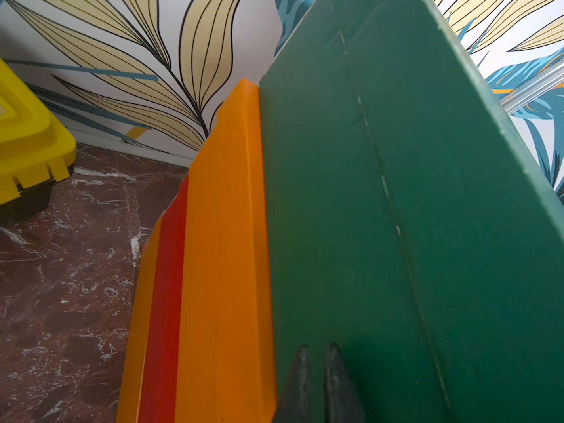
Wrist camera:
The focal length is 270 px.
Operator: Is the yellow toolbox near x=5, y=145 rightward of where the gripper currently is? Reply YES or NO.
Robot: NO
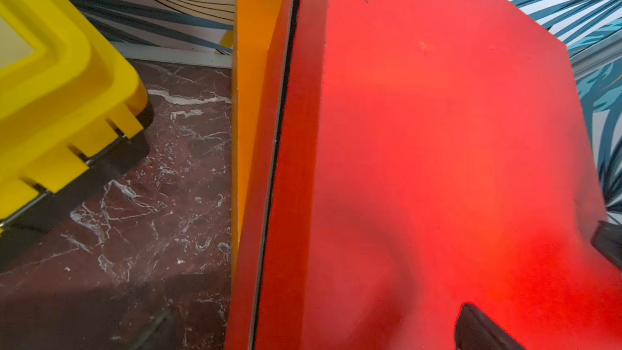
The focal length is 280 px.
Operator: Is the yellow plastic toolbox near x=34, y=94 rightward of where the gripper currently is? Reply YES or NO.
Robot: NO
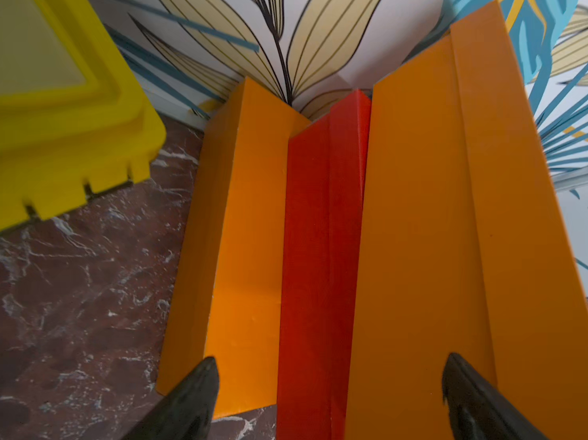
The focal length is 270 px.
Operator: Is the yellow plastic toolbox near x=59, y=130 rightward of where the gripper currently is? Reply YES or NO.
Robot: NO
